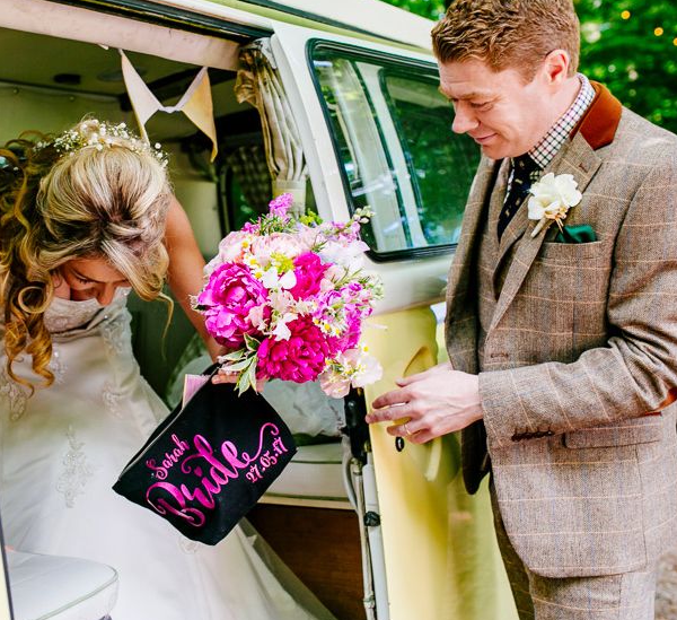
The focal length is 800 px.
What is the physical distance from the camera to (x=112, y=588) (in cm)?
192

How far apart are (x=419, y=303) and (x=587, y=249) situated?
74 cm

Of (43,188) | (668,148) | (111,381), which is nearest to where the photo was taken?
(668,148)

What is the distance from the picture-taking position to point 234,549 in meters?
2.73

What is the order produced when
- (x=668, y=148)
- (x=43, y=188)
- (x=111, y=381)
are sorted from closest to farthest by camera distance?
(x=668, y=148) < (x=43, y=188) < (x=111, y=381)

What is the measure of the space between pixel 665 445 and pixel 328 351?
34.8 inches

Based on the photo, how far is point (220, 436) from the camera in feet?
6.23

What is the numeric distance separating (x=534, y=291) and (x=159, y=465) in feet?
3.20

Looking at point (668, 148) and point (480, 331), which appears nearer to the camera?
point (668, 148)

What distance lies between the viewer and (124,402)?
2719 millimetres

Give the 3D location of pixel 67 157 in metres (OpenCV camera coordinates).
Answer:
(-0.74, -0.41, 2.19)

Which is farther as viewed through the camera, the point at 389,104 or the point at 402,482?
the point at 389,104

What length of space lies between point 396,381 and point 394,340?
247mm

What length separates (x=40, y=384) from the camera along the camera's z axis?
2611 millimetres

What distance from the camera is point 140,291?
222cm

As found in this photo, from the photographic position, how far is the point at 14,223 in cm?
223

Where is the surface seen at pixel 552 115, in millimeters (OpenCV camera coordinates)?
(523, -475, 1944)

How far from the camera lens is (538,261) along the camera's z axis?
75.6 inches

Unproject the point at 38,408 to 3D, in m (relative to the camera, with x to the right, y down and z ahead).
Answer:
(-0.96, 0.31, 2.58)

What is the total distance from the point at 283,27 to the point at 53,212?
83cm

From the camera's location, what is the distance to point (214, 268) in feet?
6.10

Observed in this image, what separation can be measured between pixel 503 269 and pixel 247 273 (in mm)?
688

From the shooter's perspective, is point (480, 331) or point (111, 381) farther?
point (111, 381)
